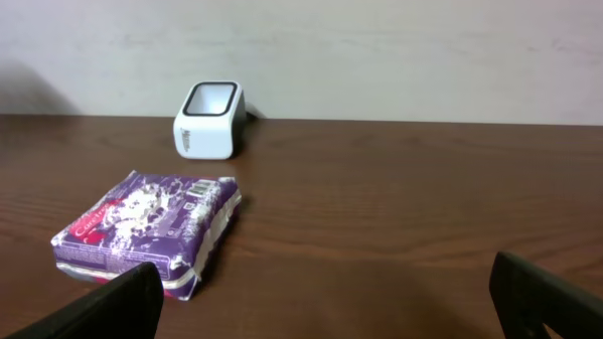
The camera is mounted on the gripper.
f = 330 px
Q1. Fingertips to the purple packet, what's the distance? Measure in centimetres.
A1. 23.5 cm

